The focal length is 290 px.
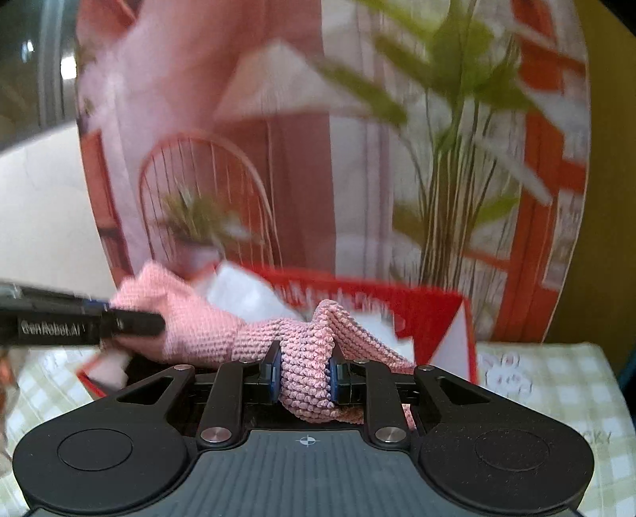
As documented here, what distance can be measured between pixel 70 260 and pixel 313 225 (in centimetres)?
100.0

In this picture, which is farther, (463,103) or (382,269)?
(382,269)

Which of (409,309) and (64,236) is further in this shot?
(64,236)

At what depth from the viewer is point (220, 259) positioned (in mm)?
636

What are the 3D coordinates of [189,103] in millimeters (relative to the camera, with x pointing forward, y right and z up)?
(483, -222, 345)

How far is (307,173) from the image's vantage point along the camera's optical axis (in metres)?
0.455

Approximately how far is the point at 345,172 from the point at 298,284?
0.661 feet

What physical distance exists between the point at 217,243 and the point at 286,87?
13.85 inches

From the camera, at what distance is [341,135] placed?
1.320 feet

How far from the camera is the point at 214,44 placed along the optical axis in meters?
0.402

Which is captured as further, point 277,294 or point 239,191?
point 239,191

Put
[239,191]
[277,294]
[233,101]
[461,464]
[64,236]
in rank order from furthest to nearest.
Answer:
[64,236] > [239,191] > [233,101] > [277,294] > [461,464]

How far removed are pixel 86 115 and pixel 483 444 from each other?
42.20 inches

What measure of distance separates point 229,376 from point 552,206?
45.0cm

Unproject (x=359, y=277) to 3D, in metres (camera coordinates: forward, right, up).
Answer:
(0.503, 0.097, 0.002)

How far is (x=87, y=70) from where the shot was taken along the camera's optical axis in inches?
21.99

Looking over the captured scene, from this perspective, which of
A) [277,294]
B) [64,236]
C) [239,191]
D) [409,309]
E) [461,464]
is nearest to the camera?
[461,464]

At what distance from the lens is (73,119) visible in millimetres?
755

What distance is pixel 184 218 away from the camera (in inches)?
24.85

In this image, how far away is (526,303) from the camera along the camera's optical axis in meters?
0.373

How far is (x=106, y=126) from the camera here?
618mm

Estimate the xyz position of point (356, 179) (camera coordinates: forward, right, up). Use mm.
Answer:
(426, 81, 148)

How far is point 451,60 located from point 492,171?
0.162 m
